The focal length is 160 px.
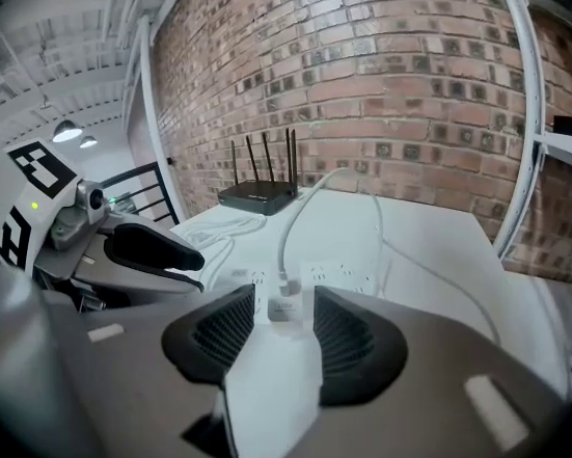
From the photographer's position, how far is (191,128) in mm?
862

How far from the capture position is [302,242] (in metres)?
0.315

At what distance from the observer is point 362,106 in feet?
1.095

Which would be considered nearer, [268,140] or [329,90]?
[329,90]

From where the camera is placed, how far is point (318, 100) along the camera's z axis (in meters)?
0.390

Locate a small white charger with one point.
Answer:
[281, 308]

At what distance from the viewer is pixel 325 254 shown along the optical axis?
278 mm

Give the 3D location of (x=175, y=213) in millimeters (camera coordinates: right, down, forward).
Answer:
(-1166, -141, 1460)

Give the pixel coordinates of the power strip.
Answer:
(345, 279)

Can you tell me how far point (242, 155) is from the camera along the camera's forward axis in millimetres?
707

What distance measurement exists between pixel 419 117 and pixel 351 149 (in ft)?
0.704

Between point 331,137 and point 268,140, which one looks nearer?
point 331,137

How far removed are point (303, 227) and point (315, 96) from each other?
418 millimetres

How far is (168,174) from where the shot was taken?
1.241 metres

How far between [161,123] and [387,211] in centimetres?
204.9

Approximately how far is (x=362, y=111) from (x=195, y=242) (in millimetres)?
560

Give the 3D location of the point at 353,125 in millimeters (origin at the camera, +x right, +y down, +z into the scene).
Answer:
(200, -301, 379)

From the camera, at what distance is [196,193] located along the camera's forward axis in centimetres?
128.8

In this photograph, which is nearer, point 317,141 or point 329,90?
point 329,90
